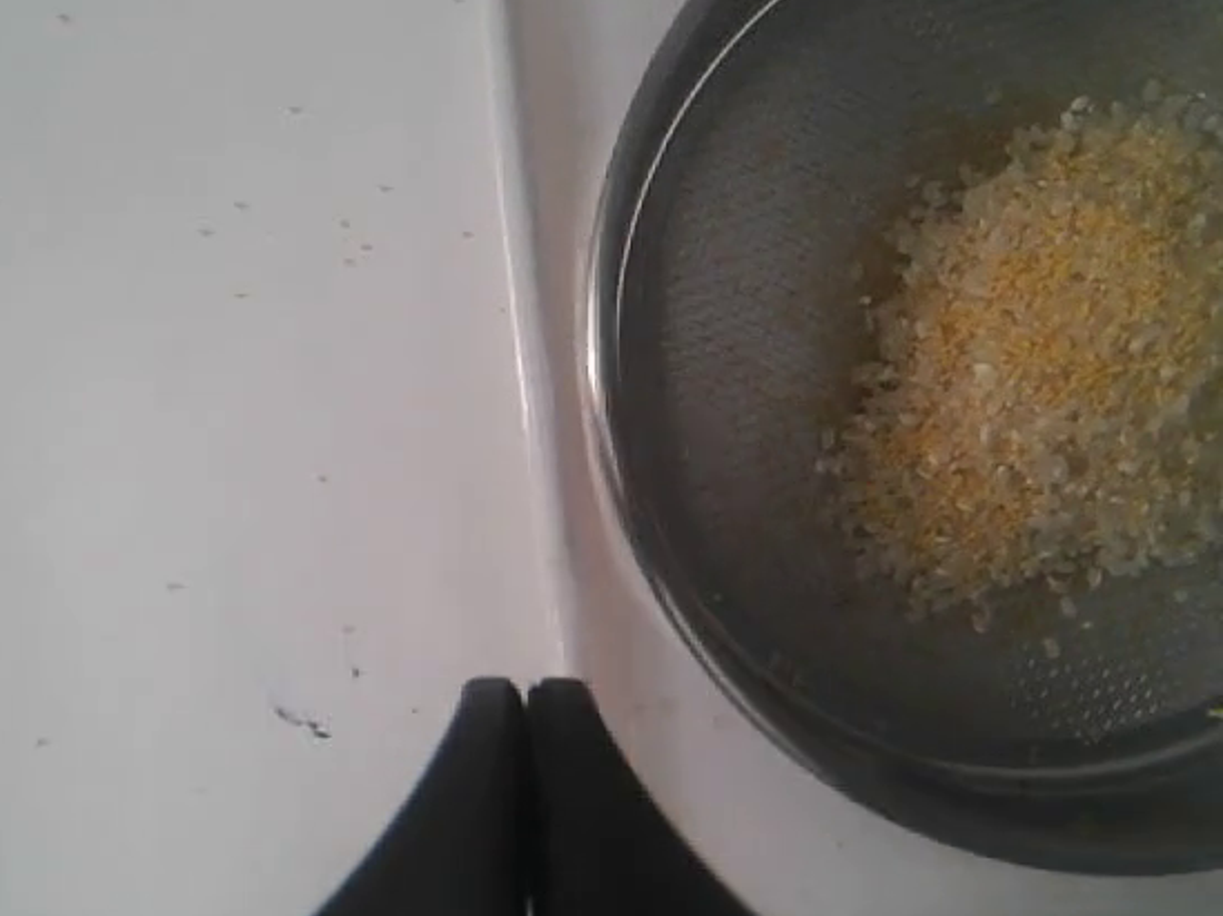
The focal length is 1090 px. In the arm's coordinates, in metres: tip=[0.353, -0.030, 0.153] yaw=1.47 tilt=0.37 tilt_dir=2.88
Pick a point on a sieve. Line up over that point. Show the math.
Sieve: pixel (734, 317)
Spot straight below the gripper: (477, 606)
Error right in the picture ~ 0.060 m
Error up in the picture ~ 0.067 m
Picture right, in the arm's axes = (cos(yaw), sin(yaw)) = (cos(1.47), sin(1.47)) = (0.101, 0.995)
Picture up, in the arm's axes = (-sin(yaw), cos(yaw)) = (-0.995, 0.101)
Move = error right * picture right + error up * picture up = 0.060 * (0.101, 0.995) + 0.067 * (-0.995, 0.101) = (-0.061, 0.066) m
New position = tip + move = (0.353, -0.030) + (-0.061, 0.066) = (0.292, 0.036) m
Distance to move = sqrt((-0.061)**2 + 0.066**2) = 0.090 m
Lined up to begin with (within 0.02 m)? 0.090 >= 0.02, so no
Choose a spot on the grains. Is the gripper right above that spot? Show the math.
Grains: pixel (1045, 384)
Spot straight below the gripper: (477, 606)
Error right in the picture ~ 0.122 m
Error up in the picture ~ 0.050 m
Picture right, in the arm's axes = (cos(yaw), sin(yaw)) = (cos(1.47), sin(1.47)) = (0.101, 0.995)
Picture up, in the arm's axes = (-sin(yaw), cos(yaw)) = (-0.995, 0.101)
Move = error right * picture right + error up * picture up = 0.122 * (0.101, 0.995) + 0.050 * (-0.995, 0.101) = (-0.037, 0.126) m
New position = tip + move = (0.353, -0.030) + (-0.037, 0.126) = (0.316, 0.096) m
Distance to move = sqrt((-0.037)**2 + 0.126**2) = 0.131 m
Lined up (within 0.02 m)? 0.131 >= 0.02, so no
